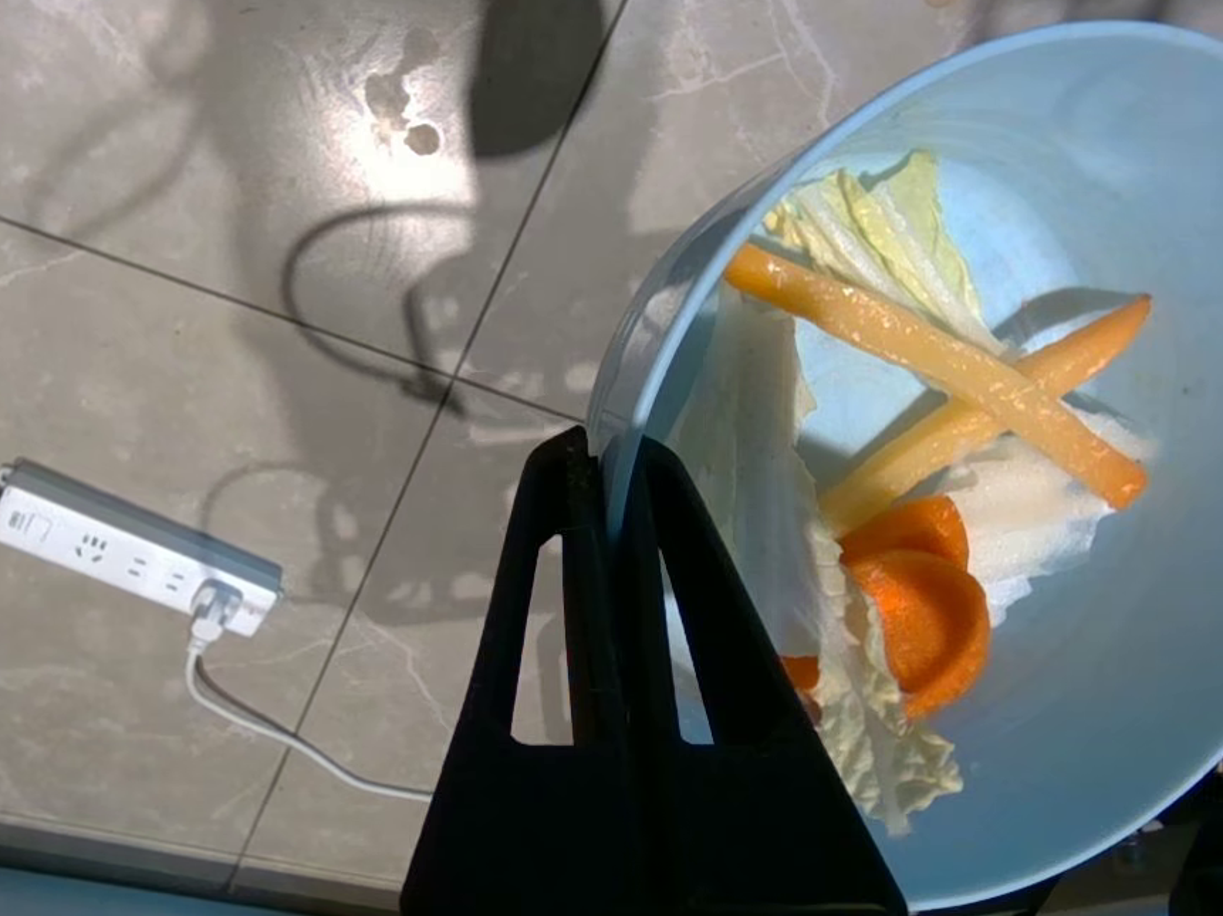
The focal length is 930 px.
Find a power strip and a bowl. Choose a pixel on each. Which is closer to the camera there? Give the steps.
Power strip: at (63, 521), depth ≈ 67.3 cm
Bowl: at (1149, 171), depth ≈ 12.5 cm
Depths: 12.5 < 67.3
Closer to the camera: bowl
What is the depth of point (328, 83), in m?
0.544
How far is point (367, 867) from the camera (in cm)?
100.7
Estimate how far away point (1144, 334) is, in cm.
14.6
